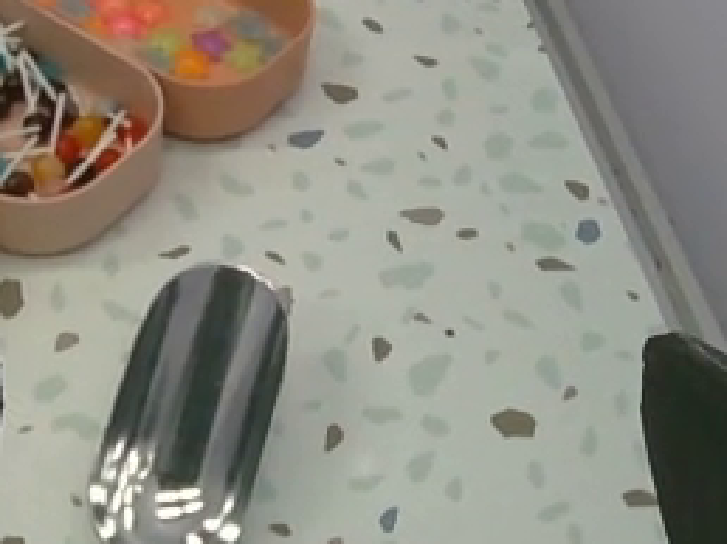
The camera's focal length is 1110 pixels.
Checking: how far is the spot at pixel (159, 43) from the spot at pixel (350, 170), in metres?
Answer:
approximately 0.124 metres
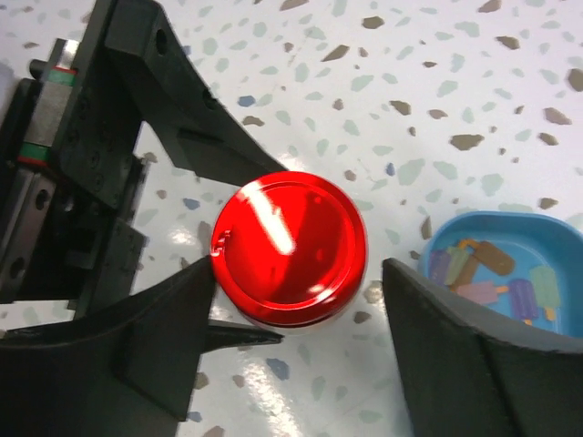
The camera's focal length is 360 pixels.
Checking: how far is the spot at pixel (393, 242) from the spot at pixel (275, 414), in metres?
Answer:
approximately 0.149 metres
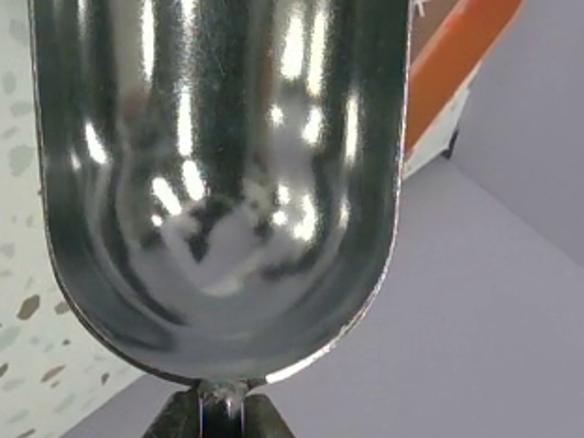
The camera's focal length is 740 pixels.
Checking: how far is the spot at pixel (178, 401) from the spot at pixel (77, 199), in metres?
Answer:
approximately 0.039 metres
